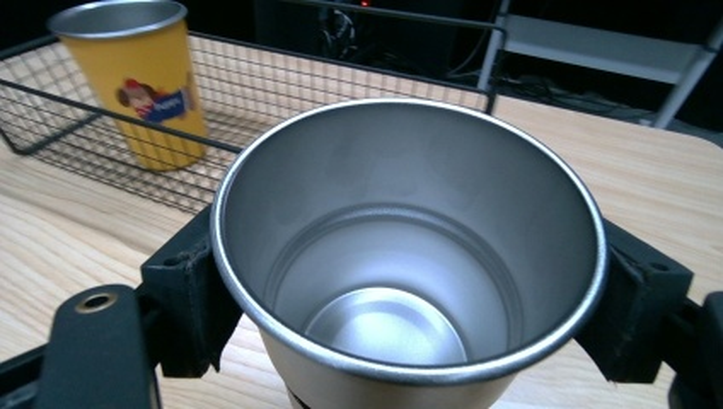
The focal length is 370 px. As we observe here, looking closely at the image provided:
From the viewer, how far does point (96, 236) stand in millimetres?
257

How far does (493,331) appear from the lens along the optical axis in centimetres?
10.0

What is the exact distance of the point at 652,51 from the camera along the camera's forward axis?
136.5 cm

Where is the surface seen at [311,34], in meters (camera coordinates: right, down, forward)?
(-0.204, -0.695, 1.516)

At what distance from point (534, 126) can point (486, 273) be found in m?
0.33

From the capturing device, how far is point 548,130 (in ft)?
1.25

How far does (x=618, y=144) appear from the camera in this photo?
364mm

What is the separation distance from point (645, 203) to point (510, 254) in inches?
11.07

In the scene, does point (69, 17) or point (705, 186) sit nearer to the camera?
point (69, 17)

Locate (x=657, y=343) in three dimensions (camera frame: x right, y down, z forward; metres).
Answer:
(0.053, 0.025, 0.066)

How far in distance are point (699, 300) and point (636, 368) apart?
23.2cm

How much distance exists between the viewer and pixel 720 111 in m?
1.57

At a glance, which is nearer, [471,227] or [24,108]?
[471,227]

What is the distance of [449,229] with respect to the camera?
11.2 centimetres

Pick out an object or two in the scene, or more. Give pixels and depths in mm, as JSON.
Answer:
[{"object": "yellow cup", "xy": [142, 80], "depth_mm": 252}]

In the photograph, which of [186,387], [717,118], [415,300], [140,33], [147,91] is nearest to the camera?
[415,300]

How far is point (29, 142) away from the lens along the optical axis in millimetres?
334

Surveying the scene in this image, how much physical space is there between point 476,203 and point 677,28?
1.94m
